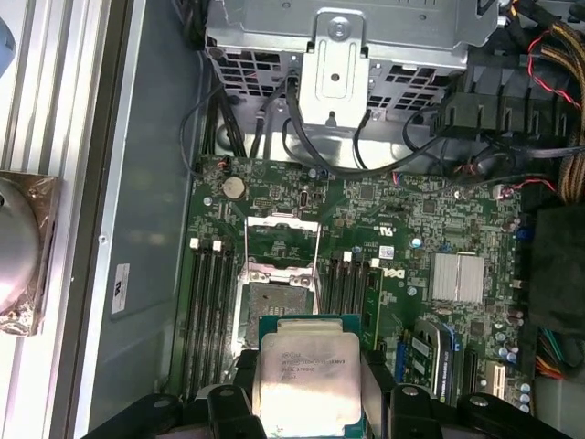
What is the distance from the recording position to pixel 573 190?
272 mm

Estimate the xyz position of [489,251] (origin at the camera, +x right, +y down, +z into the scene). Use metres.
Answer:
(0.182, 0.025, 0.329)

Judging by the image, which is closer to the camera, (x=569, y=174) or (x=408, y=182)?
(x=569, y=174)

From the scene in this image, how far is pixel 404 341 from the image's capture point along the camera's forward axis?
1.042 feet

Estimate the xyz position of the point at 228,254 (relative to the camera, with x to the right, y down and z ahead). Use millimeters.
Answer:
(-56, 28, 329)

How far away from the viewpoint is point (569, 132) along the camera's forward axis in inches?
10.36

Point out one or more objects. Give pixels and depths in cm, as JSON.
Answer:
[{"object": "silver drive cage", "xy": [334, 55], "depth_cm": 26.1}, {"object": "cpu cover", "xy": [281, 240], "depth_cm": 33.3}]

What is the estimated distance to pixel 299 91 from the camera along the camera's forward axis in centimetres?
26.4

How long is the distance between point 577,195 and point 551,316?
0.313 ft

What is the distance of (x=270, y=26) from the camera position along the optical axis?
264 mm

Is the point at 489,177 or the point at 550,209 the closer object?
the point at 550,209

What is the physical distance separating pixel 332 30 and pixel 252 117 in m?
0.124

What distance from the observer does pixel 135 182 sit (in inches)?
8.62

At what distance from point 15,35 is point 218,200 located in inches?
11.33

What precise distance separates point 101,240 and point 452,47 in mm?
264

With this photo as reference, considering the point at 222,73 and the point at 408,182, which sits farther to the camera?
the point at 408,182

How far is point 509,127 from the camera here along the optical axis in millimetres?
262

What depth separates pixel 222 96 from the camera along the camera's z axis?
345mm
